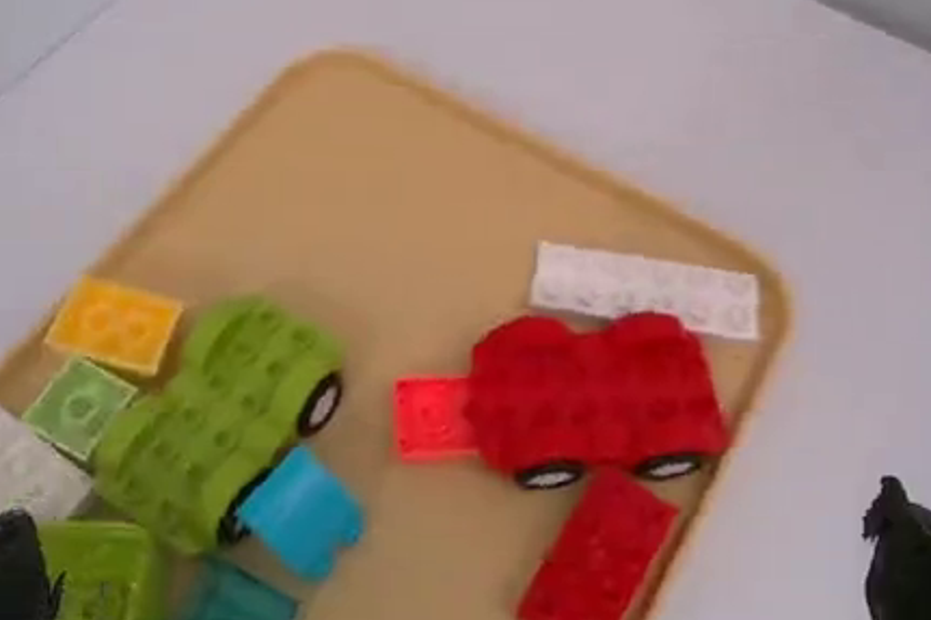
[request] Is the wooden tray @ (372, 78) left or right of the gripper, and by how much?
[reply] 4 centimeters to the left
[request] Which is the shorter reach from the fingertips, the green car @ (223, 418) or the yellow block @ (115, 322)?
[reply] the green car
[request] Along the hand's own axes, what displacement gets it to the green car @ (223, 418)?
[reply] 9 centimeters to the left, 12 centimeters down, 18 centimeters forward
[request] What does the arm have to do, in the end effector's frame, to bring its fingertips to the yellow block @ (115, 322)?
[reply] 14 centimeters to the left, 10 centimeters down, 22 centimeters forward
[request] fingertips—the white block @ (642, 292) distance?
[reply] 28 centimeters
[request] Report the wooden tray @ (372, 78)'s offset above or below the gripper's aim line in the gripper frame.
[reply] 4 centimeters down
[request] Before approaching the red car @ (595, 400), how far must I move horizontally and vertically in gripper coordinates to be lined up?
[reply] 5 centimeters to the right, 12 centimeters down
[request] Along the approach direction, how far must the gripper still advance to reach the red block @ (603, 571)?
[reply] 14 centimeters
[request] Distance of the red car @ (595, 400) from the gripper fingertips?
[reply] 23 centimeters
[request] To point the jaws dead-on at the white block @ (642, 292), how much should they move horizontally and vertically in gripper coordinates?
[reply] 8 centimeters to the right, 10 centimeters down
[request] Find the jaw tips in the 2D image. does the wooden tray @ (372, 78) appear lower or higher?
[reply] higher
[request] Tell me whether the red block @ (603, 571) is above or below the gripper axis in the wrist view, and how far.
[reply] 16 centimeters down
